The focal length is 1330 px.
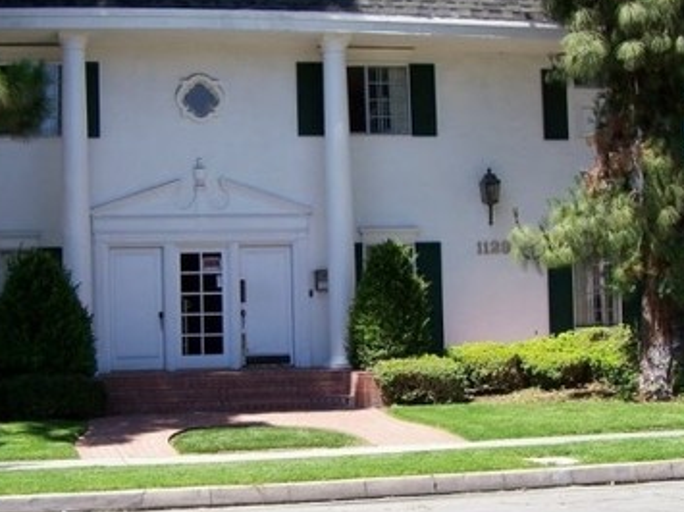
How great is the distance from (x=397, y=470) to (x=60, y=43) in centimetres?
1056

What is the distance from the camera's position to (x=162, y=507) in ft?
42.7

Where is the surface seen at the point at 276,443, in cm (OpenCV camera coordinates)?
(-82, 234, 1672)

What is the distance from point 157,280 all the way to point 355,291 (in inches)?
131

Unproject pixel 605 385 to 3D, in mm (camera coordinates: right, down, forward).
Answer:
(4194, 2064, 21324)

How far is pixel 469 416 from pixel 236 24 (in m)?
7.39

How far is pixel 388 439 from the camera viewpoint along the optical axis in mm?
17209

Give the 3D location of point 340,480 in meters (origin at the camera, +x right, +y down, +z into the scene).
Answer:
(-0.02, 2.28, 13.63)

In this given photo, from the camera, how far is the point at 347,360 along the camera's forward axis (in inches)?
849

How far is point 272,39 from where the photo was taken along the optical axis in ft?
73.0

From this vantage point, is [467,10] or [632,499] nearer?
[632,499]

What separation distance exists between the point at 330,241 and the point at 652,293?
5.29 m

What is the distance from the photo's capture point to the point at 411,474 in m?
13.9

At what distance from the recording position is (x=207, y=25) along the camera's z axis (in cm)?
2123

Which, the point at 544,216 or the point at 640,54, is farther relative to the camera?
the point at 544,216

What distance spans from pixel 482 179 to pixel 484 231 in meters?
0.92

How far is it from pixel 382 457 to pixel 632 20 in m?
7.56

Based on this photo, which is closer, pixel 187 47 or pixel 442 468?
pixel 442 468

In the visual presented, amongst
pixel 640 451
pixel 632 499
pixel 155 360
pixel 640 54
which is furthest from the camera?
pixel 155 360

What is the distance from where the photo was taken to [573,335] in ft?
73.6

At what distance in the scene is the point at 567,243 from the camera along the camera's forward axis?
1933 centimetres

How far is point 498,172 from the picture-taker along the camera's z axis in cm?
2328

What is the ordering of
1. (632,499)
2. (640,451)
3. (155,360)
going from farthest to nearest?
(155,360), (640,451), (632,499)
